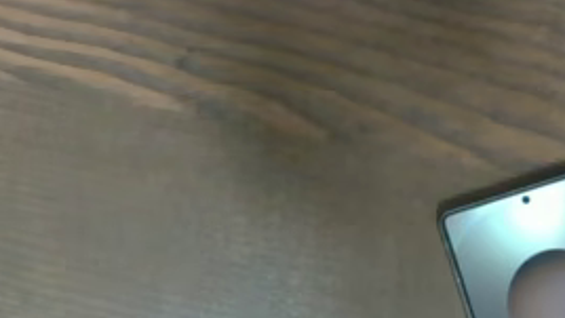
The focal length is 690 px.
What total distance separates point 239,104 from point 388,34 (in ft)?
0.241

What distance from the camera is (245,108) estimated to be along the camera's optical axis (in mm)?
304

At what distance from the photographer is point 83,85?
30.8cm

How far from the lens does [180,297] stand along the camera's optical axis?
0.290m

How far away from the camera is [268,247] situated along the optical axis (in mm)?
292

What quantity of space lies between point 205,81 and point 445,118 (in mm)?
107

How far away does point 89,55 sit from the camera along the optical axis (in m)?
0.310

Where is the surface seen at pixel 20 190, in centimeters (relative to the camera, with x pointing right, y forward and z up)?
(-11.1, 30.1, -1.4)

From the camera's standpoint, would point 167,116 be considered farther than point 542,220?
Yes

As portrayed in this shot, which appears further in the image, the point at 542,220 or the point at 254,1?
the point at 254,1

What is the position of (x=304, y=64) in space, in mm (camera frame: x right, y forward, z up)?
(11, 306, 41)

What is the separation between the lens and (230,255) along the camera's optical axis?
0.959 feet

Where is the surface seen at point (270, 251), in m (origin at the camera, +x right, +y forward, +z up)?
(-0.004, 0.292, -0.040)

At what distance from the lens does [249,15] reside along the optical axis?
12.25 inches

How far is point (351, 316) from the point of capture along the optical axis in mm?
286

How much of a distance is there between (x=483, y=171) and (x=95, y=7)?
7.31 inches

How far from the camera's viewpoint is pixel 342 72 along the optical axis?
30.5 centimetres

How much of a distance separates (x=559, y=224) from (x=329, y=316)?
0.105 metres

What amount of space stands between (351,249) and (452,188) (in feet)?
0.170

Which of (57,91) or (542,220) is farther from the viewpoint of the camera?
(57,91)

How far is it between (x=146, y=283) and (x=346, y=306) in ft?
0.279
